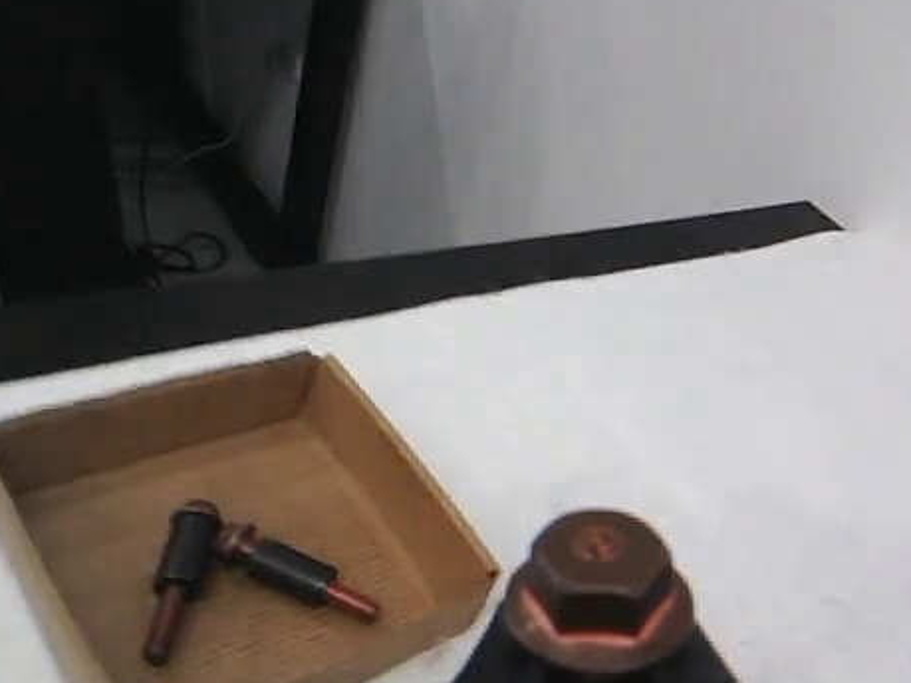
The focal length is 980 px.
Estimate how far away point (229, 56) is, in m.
1.702
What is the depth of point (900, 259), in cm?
84.2
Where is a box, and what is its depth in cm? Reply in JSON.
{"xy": [278, 439], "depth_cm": 48.6}
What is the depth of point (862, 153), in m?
0.847
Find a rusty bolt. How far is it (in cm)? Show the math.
Pixel: (596, 600)
Edge pixels: (530, 551), (679, 642)
Apparent size = √((679 - 530)² + (642 - 551)²) = 175 px
True size ≈ 1.8 cm
Distance = focal length · true size / apparent size = 980 · 1.8 / 175 = 10.1 cm
